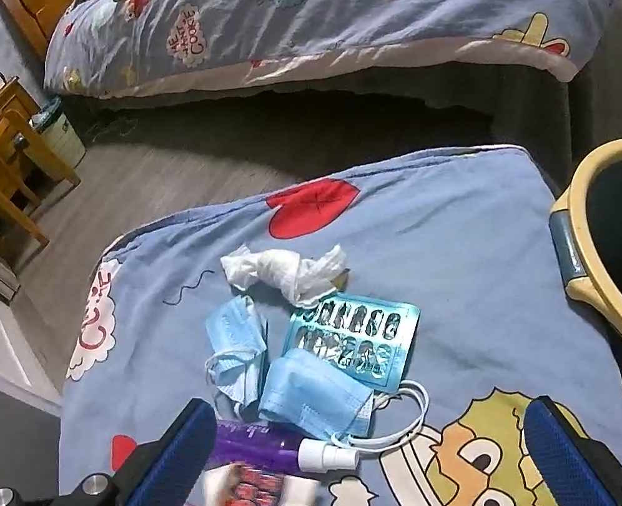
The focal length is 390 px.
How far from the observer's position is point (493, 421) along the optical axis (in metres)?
0.21

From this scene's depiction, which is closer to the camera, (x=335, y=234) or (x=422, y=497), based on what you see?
(x=422, y=497)

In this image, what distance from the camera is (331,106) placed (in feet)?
2.99

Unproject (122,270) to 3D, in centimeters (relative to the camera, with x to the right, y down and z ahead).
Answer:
(-21.8, 1.4, 40.4)

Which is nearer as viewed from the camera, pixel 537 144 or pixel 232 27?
pixel 537 144

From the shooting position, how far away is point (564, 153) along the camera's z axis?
1.531 ft

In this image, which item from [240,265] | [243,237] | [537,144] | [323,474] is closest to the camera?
[323,474]

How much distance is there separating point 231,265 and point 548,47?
0.37 metres

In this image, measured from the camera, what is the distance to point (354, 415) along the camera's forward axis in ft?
0.77

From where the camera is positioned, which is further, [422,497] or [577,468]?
[422,497]

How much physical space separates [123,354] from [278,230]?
0.20 metres

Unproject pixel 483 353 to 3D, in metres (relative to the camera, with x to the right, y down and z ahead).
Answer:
(0.119, 0.068, 0.241)

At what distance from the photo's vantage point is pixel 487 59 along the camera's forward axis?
348 mm

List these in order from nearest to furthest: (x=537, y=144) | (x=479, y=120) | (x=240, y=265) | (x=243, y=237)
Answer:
(x=240, y=265) < (x=243, y=237) < (x=537, y=144) < (x=479, y=120)

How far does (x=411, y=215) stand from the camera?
333 mm

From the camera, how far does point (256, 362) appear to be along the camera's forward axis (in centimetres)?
28.0

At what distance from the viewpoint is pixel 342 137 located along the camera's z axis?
823mm

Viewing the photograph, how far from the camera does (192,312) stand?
355 mm

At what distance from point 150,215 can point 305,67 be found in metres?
0.54

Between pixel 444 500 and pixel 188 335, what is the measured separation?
258mm

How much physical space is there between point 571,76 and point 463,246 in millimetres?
217

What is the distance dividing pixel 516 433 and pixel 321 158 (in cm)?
69.0

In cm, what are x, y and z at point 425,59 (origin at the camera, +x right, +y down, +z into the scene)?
(13.3, -24.7, 42.5)
